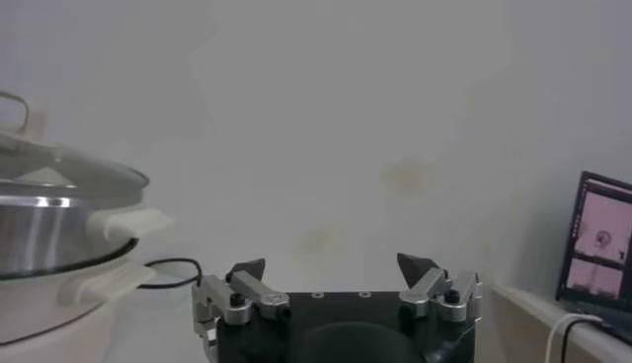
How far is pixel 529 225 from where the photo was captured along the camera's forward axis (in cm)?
71.5

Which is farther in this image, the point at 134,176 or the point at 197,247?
the point at 197,247

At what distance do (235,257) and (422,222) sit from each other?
1.313 ft

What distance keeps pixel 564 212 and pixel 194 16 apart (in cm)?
90.3

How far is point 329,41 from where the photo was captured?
66.6 centimetres

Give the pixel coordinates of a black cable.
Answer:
(173, 271)

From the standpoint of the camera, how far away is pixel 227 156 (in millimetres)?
671

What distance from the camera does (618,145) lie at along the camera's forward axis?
718 millimetres

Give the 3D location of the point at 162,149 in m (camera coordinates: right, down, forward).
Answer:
(-0.323, -0.079, 0.670)

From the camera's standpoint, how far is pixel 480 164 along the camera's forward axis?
2.284ft

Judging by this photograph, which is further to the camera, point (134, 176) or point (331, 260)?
point (331, 260)

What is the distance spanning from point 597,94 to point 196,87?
86.8 cm

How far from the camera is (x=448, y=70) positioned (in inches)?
26.83

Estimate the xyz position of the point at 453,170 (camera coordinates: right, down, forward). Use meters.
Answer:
(0.288, -0.037, 0.693)

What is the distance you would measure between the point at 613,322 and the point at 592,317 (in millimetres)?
70

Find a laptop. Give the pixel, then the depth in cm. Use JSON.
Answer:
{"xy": [602, 242], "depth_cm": 62.7}

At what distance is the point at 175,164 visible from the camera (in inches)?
26.45

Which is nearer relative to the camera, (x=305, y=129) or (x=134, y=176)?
(x=134, y=176)

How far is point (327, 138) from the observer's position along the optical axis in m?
0.67
